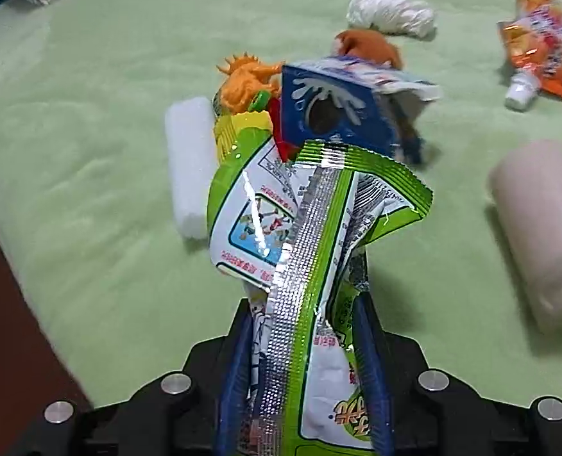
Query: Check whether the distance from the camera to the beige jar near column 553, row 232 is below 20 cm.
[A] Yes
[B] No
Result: A
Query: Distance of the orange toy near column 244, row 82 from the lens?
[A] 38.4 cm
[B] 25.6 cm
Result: B
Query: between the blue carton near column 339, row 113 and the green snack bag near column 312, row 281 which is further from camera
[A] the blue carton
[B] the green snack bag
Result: A
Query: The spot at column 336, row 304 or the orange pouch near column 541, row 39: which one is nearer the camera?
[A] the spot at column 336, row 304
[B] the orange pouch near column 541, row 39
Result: A
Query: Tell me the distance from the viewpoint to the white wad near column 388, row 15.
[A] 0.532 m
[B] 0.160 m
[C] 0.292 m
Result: C
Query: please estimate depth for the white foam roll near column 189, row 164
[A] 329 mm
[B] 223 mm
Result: B
